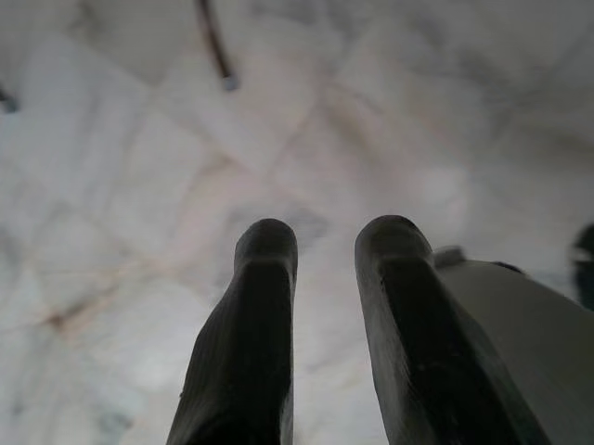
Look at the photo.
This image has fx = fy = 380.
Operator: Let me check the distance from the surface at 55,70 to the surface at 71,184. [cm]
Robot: 25.8cm.
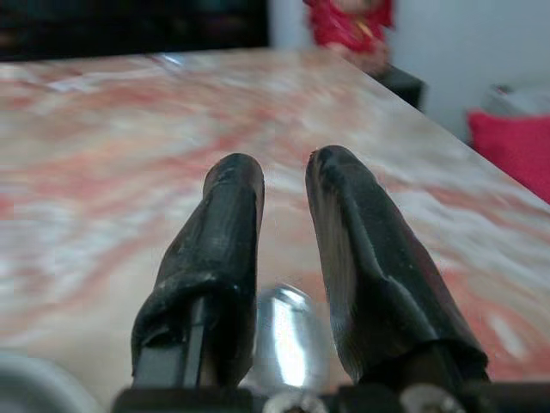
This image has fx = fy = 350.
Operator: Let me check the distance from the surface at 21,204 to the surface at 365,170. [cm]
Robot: 31.4cm.
